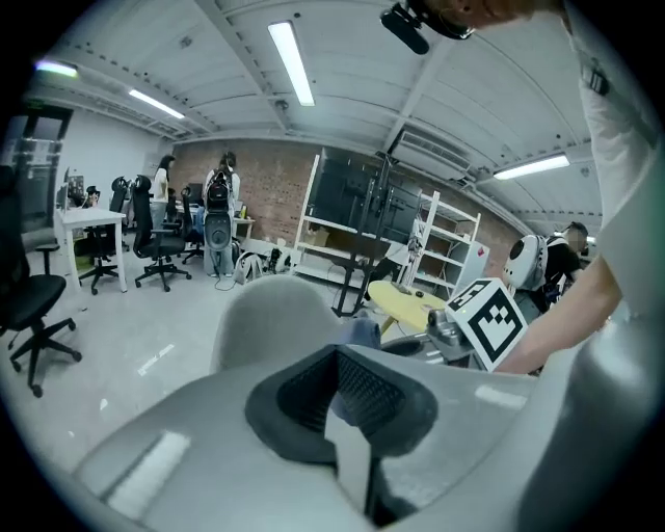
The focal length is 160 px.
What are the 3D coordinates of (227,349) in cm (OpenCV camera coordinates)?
(-19.7, 15.2, 23.5)

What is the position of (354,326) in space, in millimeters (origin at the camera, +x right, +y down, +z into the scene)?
(24, 69, 174)

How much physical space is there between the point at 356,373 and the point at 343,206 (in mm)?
1491

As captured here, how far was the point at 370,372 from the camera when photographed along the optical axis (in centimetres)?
7.2

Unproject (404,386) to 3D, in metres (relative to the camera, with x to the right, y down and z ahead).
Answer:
(0.035, 0.060, 0.064)

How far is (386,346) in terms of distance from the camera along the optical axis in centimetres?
19.6

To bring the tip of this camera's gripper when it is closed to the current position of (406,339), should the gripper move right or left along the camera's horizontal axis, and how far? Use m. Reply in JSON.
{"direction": "right", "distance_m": 0.092}

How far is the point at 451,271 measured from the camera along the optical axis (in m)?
2.524

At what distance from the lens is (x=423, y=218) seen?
2.588 m

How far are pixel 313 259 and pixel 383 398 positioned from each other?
2983 mm

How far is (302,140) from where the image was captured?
2.460 m

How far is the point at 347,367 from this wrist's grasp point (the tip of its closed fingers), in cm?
2.8

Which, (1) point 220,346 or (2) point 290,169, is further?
(2) point 290,169

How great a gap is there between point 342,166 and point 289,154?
2.023m

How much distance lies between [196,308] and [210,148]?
3.818m

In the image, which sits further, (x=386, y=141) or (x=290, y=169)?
(x=290, y=169)

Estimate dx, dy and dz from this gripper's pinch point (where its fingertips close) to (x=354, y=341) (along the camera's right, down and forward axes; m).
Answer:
(0.015, 0.030, 0.055)

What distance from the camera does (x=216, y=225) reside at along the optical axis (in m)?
1.524

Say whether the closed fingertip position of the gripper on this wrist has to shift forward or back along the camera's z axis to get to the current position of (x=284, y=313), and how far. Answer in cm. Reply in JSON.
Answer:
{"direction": "forward", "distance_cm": 26.4}

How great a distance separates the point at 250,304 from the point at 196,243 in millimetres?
2832

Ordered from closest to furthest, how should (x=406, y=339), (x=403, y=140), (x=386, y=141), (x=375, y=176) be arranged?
(x=406, y=339)
(x=375, y=176)
(x=403, y=140)
(x=386, y=141)

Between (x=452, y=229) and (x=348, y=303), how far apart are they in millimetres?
2508

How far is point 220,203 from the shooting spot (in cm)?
147.5

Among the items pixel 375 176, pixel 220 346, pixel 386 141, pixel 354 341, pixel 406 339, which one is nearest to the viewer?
pixel 354 341

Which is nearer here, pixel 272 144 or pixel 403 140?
pixel 403 140

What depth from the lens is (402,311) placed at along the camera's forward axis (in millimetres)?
549

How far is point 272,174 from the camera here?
8.837ft
